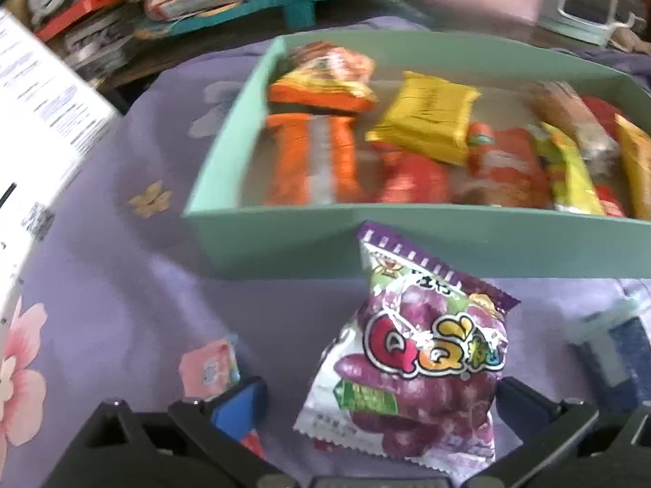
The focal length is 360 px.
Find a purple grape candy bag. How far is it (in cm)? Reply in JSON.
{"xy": [406, 378], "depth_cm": 13.3}
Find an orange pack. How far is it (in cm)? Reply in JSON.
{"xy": [315, 169], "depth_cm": 20.7}
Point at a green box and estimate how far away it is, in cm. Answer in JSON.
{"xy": [248, 241], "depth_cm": 16.6}
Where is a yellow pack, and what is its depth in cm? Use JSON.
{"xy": [428, 117], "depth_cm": 23.8}
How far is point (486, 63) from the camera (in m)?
0.29
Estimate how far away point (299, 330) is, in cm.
18.0
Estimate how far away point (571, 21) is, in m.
0.42
